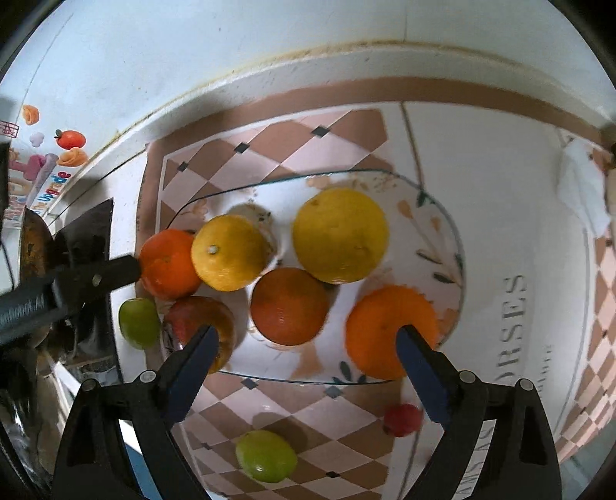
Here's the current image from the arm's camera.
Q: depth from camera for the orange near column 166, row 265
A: About 0.171m
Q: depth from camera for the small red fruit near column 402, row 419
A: About 0.153m
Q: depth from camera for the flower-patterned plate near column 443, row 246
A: About 0.153m
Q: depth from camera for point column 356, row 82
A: About 0.193m
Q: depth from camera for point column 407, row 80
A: About 0.179m
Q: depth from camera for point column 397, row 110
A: About 0.184m
